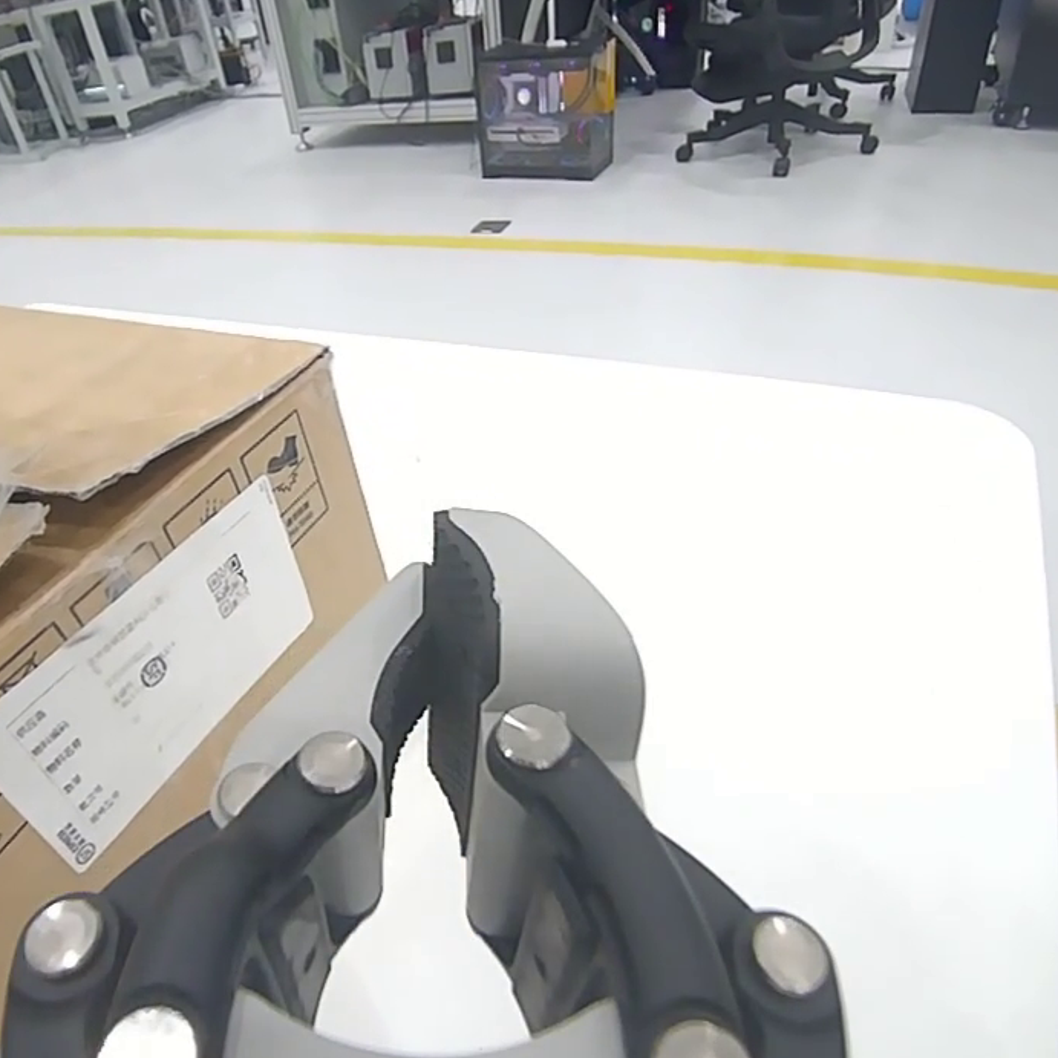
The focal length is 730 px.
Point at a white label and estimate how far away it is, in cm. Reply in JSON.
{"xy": [78, 746], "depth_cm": 22.7}
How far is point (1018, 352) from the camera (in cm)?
158.4
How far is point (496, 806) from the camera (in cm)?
8.9
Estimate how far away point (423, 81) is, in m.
3.14
